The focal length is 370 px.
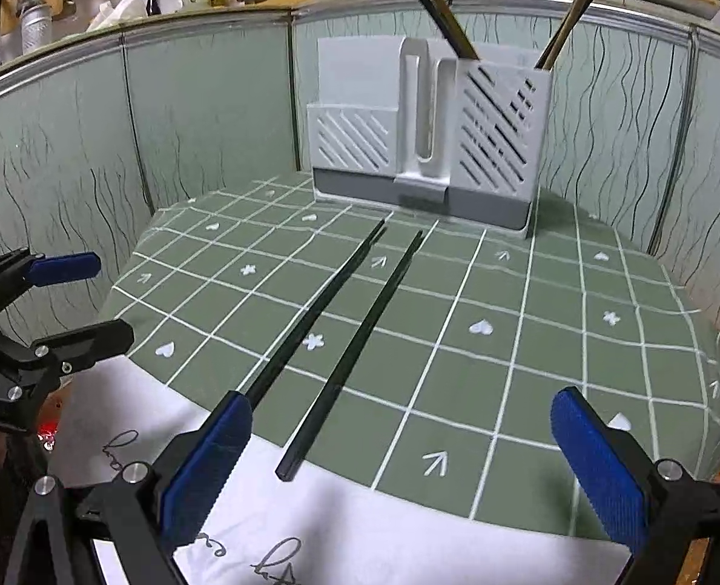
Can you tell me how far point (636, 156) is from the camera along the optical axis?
0.46 metres

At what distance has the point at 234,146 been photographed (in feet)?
2.75

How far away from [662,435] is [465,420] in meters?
0.12

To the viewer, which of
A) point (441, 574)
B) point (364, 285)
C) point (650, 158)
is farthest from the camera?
point (650, 158)

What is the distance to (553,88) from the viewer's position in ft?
1.64

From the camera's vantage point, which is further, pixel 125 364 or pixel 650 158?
pixel 650 158

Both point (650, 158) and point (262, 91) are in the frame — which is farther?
point (262, 91)

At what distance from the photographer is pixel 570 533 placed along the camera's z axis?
12.2 centimetres

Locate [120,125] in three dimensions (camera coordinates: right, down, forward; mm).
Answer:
(-501, -337, 592)

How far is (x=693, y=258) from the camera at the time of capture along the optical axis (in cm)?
44.2

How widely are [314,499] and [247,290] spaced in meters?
0.18

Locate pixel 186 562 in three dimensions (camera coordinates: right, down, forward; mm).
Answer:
(-82, 120, 121)

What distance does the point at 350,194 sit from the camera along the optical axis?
0.40 meters

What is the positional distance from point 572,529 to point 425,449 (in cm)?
8.5

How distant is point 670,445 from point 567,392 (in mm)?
132

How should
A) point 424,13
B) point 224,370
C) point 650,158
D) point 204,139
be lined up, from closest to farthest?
point 224,370
point 650,158
point 424,13
point 204,139

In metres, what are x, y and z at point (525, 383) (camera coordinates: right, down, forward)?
(0.096, 0.053, 0.198)

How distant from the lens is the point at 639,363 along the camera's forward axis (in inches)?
7.69

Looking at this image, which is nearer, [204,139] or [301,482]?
[301,482]

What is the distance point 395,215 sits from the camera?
374 millimetres

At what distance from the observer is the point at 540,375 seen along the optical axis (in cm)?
20.0

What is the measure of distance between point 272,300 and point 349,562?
190 mm

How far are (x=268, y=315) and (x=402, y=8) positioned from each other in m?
0.68
